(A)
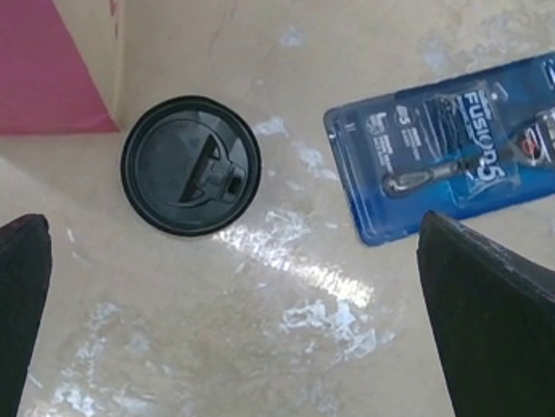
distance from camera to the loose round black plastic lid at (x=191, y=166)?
~42.6 centimetres
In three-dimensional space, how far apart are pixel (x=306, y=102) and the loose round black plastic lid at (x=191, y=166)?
~10.2 centimetres
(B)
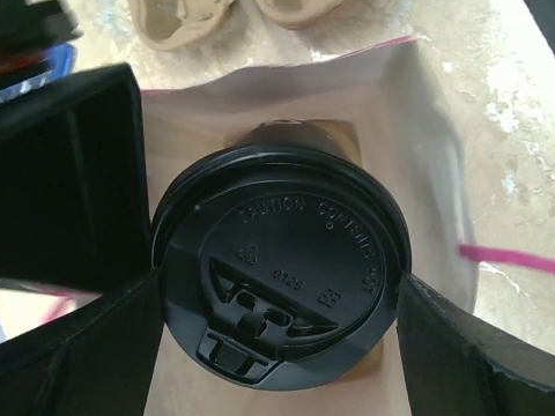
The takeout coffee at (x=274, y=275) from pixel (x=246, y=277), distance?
~0.9 centimetres
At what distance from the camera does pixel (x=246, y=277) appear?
~14.6 centimetres
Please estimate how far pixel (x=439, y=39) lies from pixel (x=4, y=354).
~37.6 centimetres
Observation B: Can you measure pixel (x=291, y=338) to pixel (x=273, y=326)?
~0.8 centimetres
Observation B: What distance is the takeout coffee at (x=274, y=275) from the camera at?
~14.5 centimetres
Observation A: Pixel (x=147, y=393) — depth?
~43.6 centimetres
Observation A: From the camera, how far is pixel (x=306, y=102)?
~46.5 centimetres
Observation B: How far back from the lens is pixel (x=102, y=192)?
~13.3 centimetres
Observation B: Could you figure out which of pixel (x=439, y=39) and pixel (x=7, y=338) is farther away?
pixel (x=7, y=338)
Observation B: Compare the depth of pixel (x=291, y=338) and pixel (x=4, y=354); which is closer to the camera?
pixel (x=4, y=354)
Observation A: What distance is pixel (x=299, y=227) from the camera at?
~45.7 centimetres
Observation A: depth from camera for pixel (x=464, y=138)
~47.1 centimetres
